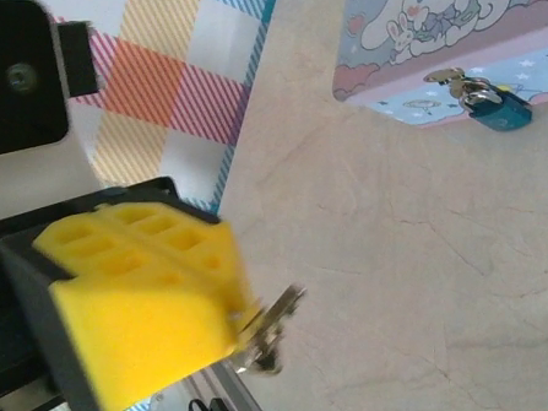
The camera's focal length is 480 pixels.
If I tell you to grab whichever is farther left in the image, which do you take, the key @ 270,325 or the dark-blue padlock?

The key

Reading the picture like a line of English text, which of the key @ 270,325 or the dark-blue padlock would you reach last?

The dark-blue padlock

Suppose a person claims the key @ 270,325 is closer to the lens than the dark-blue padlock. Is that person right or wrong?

Right

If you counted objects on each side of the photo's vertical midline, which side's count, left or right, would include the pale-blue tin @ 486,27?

Right

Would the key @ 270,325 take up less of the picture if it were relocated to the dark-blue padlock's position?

Yes

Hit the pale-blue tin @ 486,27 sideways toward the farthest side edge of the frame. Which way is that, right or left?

Left

